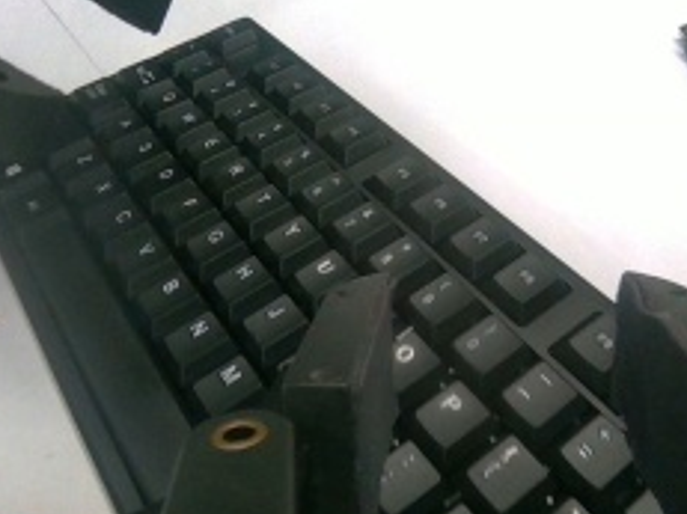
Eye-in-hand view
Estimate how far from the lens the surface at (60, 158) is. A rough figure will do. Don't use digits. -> Twenty-four centimetres.
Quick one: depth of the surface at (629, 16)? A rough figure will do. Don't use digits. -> Twenty-nine centimetres.
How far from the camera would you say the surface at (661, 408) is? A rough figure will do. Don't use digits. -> Eight centimetres.
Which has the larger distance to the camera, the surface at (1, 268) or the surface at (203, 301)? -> The surface at (1, 268).
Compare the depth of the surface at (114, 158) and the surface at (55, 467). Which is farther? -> The surface at (114, 158).
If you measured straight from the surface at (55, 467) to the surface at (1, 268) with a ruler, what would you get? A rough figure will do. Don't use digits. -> Nine centimetres.
